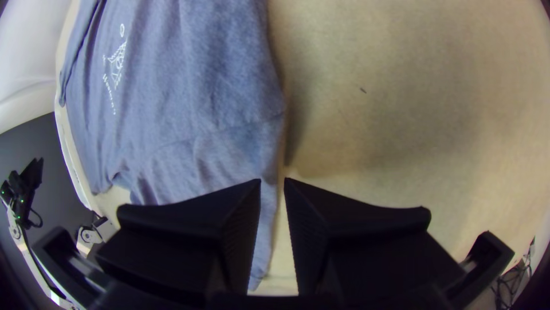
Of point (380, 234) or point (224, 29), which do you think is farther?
point (224, 29)

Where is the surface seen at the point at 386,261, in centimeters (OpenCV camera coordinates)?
(2.5, 2.9, 3.1)

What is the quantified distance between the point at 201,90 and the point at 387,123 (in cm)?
10.8

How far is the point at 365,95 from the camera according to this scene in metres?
0.093

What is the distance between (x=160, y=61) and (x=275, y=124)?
11.0 centimetres

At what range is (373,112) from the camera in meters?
0.094

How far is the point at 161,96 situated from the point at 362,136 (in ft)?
0.487

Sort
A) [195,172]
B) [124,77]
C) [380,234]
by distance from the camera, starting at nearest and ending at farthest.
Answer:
[380,234] → [195,172] → [124,77]

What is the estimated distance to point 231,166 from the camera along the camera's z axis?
0.398 feet

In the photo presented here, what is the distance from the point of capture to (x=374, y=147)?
0.324 feet

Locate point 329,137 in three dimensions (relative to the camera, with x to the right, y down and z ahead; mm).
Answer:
(30, 3, 106)

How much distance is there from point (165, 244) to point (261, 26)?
10.4cm

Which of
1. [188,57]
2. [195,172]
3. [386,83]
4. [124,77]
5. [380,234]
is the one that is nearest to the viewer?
[380,234]

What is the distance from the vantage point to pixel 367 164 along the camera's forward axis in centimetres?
10.3

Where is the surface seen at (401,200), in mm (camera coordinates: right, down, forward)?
(80, 43, 100)

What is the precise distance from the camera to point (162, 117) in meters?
0.142

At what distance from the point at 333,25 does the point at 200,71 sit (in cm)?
8.0

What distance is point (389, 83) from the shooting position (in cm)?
8.7

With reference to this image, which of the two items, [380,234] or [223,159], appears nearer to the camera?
[380,234]

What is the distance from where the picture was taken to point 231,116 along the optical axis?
0.110 m

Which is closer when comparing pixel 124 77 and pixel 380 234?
pixel 380 234

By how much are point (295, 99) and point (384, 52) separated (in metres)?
0.055

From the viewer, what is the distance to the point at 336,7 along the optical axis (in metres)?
0.084
